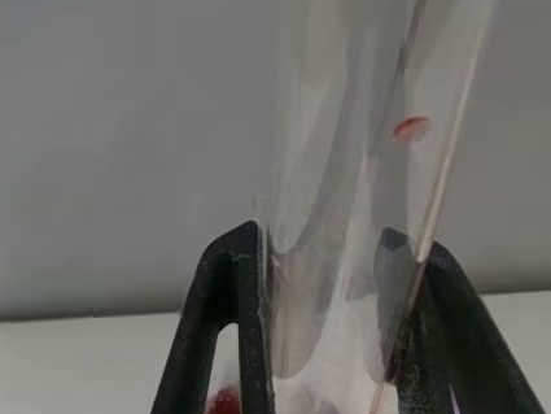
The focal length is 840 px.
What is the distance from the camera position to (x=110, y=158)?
0.36m

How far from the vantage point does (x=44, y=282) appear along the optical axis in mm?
408

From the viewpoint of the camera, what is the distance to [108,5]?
0.998 feet

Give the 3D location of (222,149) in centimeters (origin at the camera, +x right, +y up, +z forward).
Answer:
(-2.4, 2.4, 37.0)

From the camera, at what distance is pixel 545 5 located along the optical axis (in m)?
0.35

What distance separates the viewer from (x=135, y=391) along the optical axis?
1.325ft

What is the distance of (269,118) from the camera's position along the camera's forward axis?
36.3cm

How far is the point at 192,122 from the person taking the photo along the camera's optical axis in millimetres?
355

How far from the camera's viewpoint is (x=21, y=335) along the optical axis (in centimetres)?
41.3

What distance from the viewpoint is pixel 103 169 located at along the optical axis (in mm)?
363
